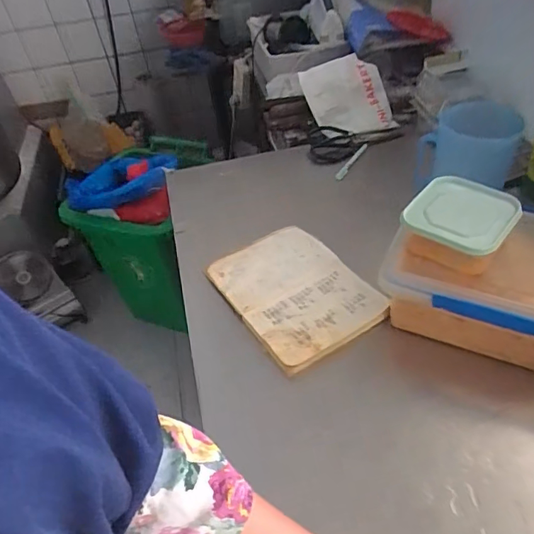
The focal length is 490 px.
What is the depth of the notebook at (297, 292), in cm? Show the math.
Opposite edges: (257, 239), (344, 345)
Real size: about 23.1 cm
Size in the image = sqrt((344 - 257)^2 + (345 - 239)^2) = 137 px
Depth = focal length * real size / size in the image = 490 * 23.1 / 137 = 82.6 cm
